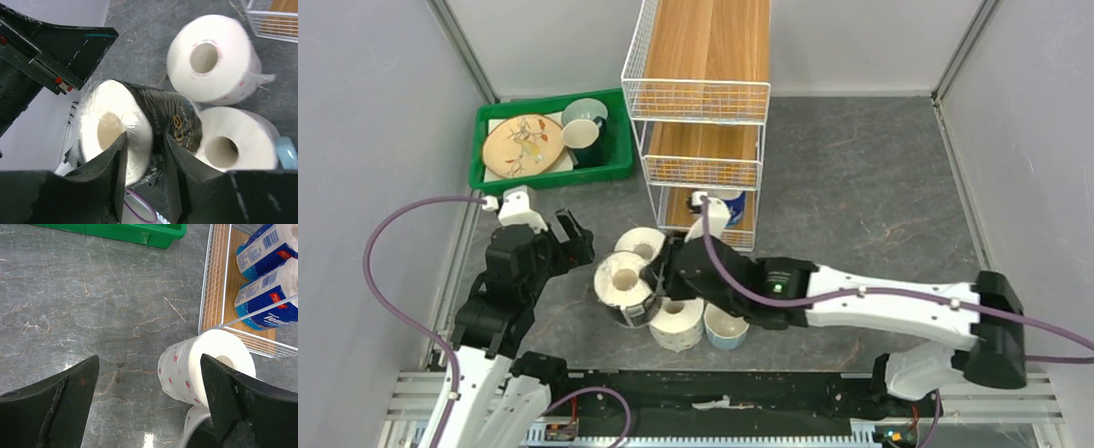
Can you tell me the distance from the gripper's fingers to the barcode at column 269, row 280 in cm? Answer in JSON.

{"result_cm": 29.3}

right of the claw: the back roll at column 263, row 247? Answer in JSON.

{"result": true}

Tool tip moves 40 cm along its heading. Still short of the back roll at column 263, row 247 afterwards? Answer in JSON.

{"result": false}

